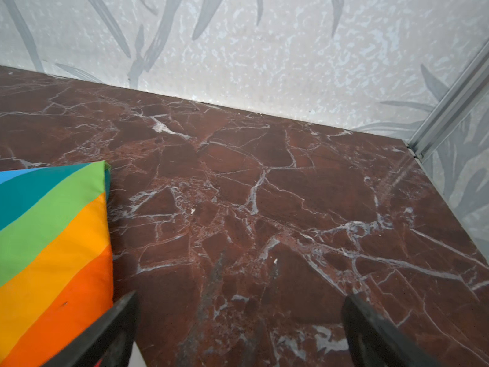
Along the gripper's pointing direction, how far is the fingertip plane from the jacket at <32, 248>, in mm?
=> The jacket at <32, 248>: 55 mm.
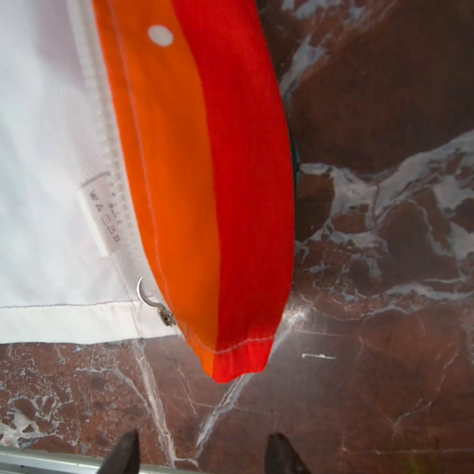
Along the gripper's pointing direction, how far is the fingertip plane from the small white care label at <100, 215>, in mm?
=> The small white care label at <100, 215>: 88 mm.
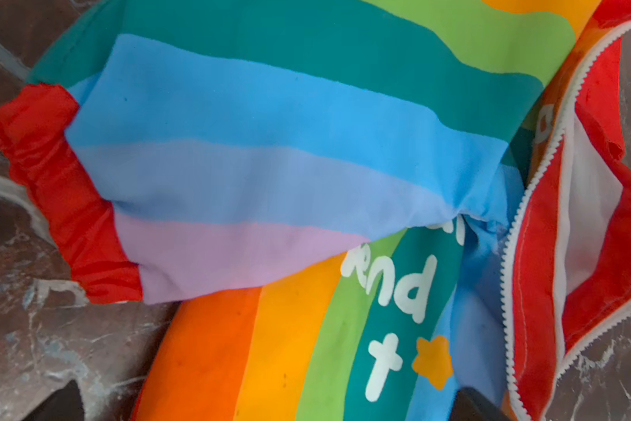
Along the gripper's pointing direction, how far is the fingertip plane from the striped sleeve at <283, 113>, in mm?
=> The striped sleeve at <283, 113>: 106 mm.
